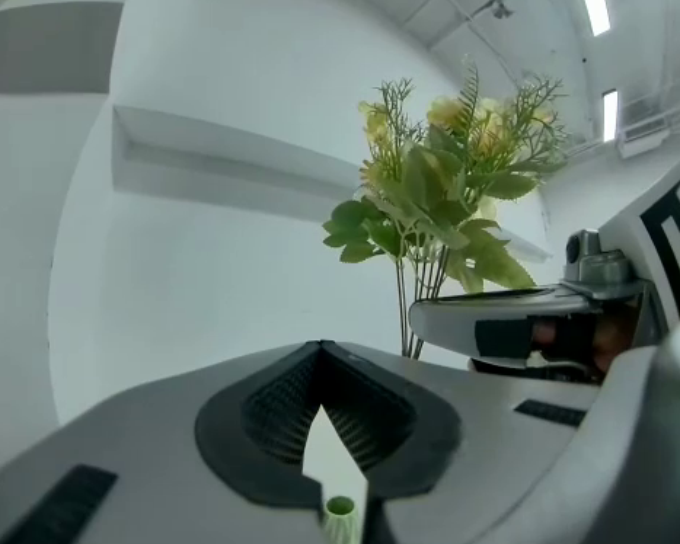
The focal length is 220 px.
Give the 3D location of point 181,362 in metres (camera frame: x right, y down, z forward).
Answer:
(-0.409, 0.256, 0.484)

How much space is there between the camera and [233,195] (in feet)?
1.768

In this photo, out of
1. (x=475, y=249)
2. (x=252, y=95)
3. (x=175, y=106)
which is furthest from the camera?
(x=252, y=95)

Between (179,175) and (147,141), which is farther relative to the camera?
(179,175)

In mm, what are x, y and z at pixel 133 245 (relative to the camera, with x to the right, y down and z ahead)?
(-510, -50, 406)

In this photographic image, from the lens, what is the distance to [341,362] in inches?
3.67

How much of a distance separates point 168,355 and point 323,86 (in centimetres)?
88.2

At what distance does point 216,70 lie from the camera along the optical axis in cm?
34.8

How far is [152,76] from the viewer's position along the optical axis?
0.872ft

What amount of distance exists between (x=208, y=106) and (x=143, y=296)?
1.605 feet

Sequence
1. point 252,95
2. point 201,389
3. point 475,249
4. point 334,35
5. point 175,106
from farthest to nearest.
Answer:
1. point 334,35
2. point 252,95
3. point 175,106
4. point 475,249
5. point 201,389

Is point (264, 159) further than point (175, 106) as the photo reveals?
Yes

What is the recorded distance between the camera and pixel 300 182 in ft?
2.100

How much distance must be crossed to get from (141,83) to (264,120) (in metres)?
0.308

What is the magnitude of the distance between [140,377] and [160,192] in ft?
1.629

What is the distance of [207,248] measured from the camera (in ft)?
1.679

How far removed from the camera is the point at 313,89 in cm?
49.5

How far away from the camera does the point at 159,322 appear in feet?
1.485

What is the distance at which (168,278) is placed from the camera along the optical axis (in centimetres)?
46.1

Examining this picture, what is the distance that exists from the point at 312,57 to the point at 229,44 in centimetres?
26.3

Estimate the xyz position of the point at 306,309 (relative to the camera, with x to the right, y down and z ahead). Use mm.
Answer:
(-102, 116, 674)

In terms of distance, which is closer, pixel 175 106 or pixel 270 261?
pixel 175 106

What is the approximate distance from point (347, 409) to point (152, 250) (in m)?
0.590
